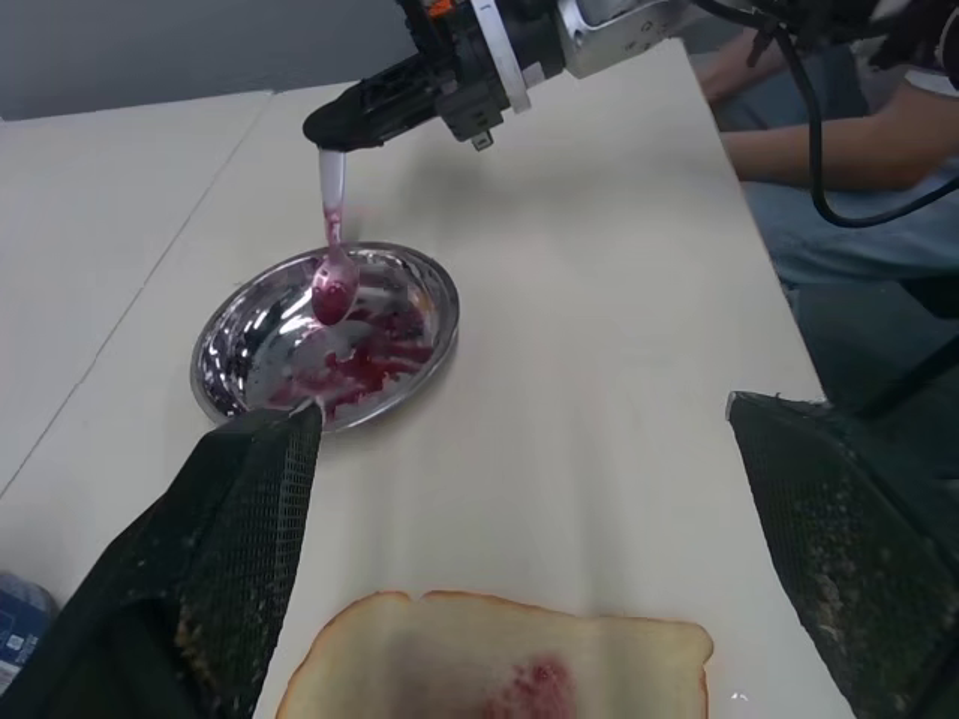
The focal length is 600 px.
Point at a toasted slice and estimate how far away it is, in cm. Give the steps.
Location: (444, 655)
Edge pixels: (307, 655), (709, 655)
Span in pixels = 709 − 307 = 402 px
True span ≈ 13.5 cm
Depth = focal length × true span ÷ span in pixels = 600 × 13.5 ÷ 402 = 20.1 cm
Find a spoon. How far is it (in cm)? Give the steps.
Location: (334, 285)
Edge pixels: (335, 153), (335, 322)
Span in pixels = 322 − 153 = 169 px
True span ≈ 9.3 cm
Depth = focal length × true span ÷ span in pixels = 600 × 9.3 ÷ 169 = 33.0 cm
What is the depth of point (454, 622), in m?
0.206
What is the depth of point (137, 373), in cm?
33.9
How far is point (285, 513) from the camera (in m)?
0.083
